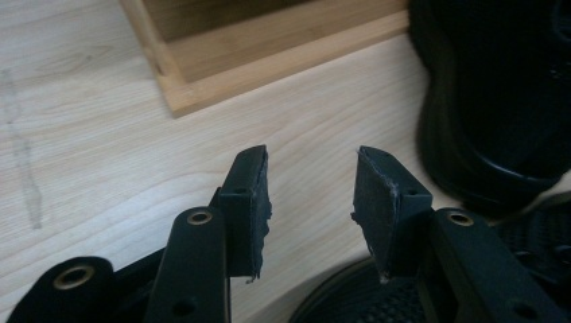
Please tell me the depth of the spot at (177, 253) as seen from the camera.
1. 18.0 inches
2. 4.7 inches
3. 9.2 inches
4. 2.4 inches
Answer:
4
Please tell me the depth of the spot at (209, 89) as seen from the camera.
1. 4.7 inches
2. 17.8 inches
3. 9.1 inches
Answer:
3
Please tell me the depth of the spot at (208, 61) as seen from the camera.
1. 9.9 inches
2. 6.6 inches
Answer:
1
